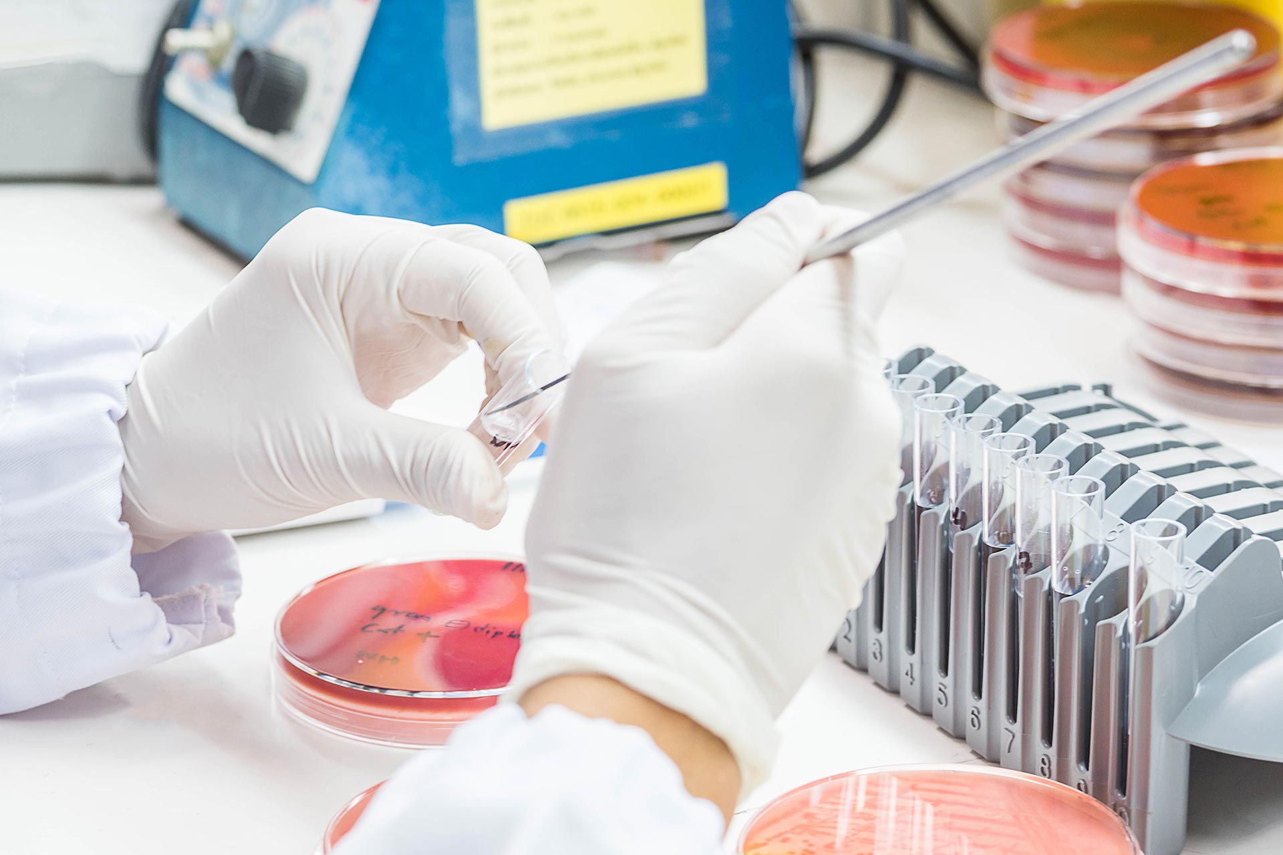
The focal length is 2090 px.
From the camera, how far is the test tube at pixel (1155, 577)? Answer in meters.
0.573 m.
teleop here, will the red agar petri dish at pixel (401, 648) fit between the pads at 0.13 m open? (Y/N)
Y.
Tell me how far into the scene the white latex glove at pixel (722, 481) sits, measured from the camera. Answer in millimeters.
540 mm.
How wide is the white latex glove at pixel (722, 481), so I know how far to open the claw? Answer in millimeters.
89 mm.
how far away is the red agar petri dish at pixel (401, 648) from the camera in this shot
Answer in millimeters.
670 mm.
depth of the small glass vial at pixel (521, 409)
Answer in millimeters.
629 mm.
